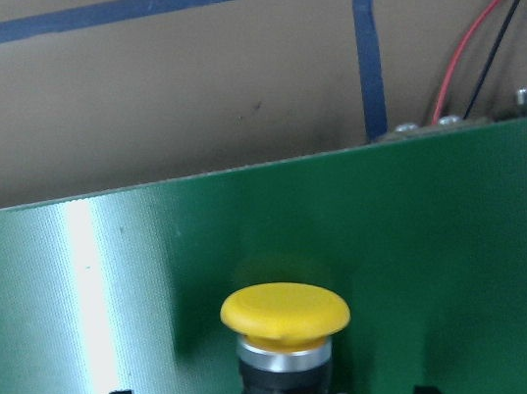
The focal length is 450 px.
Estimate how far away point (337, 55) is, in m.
0.22
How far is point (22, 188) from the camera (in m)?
0.24
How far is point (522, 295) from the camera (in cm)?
15.5
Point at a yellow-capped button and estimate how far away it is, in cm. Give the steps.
Pixel: (286, 318)
Edge pixels: (221, 317), (349, 317)
Span in the image = 349 − 221 = 128 px
True span ≈ 4.2 cm
Depth = focal length × true span ÷ span in the image = 450 × 4.2 ÷ 128 = 14.8 cm
